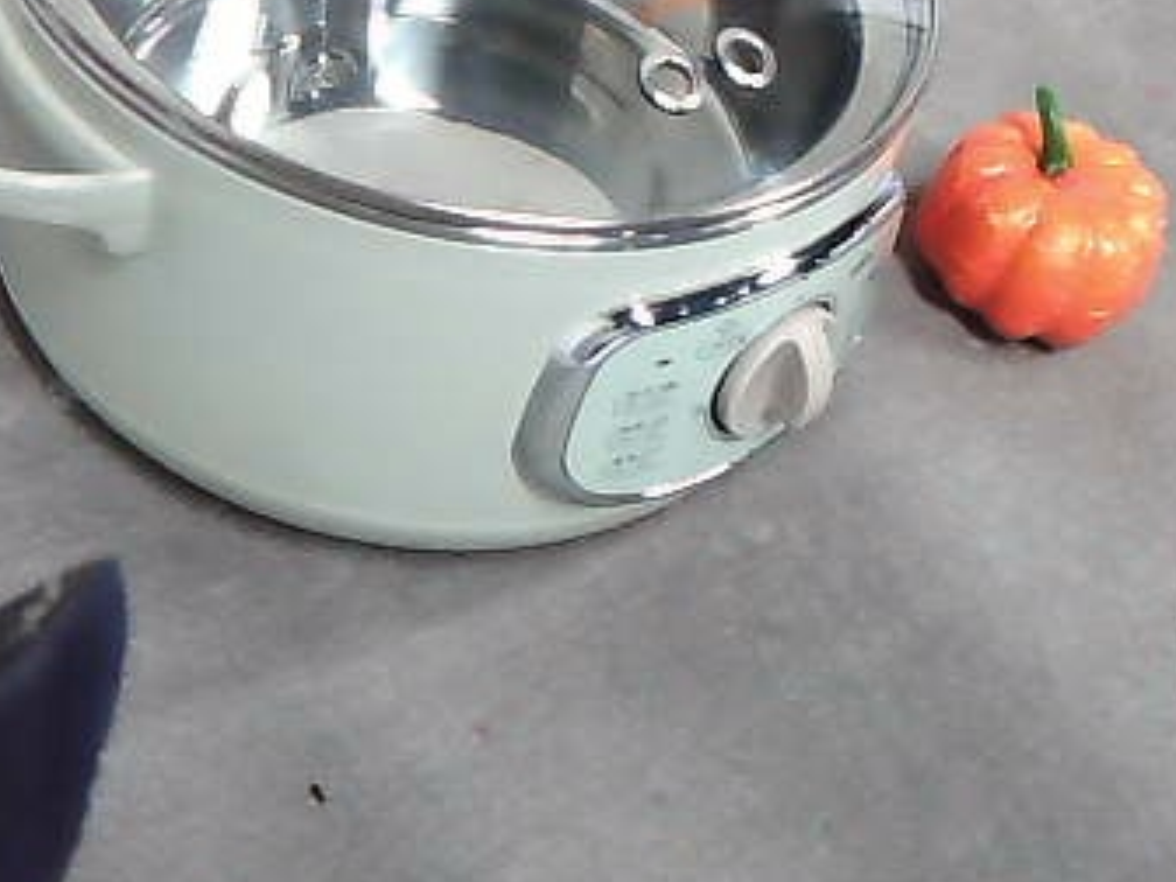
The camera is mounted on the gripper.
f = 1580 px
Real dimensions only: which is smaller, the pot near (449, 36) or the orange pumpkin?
orange pumpkin
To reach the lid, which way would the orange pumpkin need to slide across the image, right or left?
left
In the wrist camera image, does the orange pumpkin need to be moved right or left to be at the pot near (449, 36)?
left
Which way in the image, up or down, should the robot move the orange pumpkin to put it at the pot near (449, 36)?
up
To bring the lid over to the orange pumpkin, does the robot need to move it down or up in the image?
down
